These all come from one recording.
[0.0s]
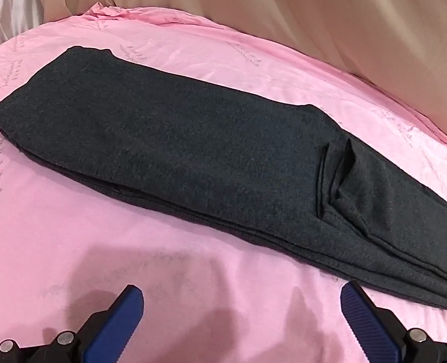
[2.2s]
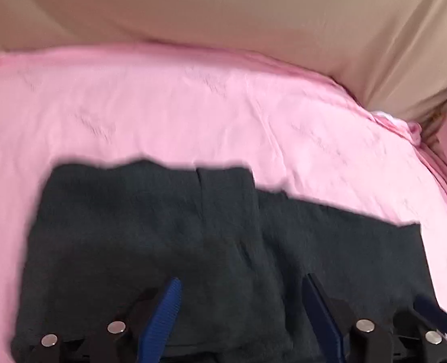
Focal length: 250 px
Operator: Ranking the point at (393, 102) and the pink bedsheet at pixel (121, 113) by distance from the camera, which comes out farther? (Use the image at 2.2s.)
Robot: That's the point at (393, 102).
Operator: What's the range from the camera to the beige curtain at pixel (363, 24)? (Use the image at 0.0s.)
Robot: Around 13.0 inches.
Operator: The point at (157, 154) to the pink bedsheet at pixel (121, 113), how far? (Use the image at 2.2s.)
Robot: Somewhere around 3.9 inches.
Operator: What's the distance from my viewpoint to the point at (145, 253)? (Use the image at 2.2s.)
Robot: Roughly 7.2 inches from the viewpoint.
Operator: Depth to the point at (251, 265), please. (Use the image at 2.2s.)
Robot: Maybe 7.6 inches.
